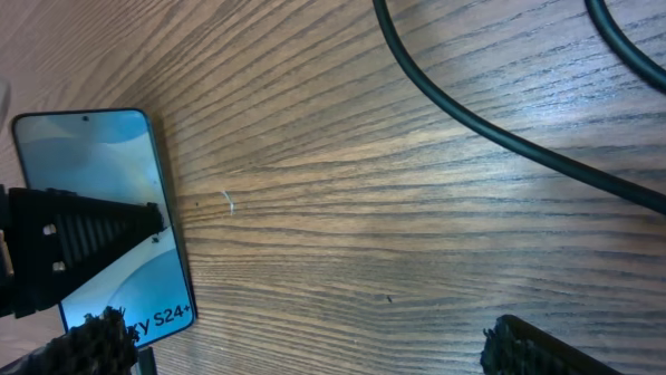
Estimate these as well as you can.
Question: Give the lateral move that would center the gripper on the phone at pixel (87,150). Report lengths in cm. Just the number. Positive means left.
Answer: +14.1

